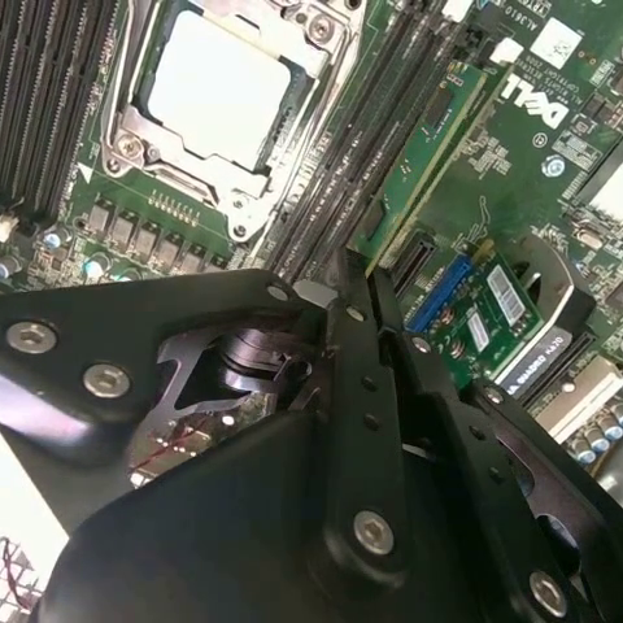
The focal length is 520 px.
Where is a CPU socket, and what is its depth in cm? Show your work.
Location: (225, 94)
Edges: (115, 75), (322, 127)
Size in the image = sqrt((322 - 115)**2 + (127 - 75)**2) = 213 px
True size ~ 7.7 cm
Depth = focal length * true size / size in the image = 520 * 7.7 / 213 = 18.8 cm
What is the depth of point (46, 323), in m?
0.077
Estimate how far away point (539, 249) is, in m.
0.169
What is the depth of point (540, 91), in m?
0.180
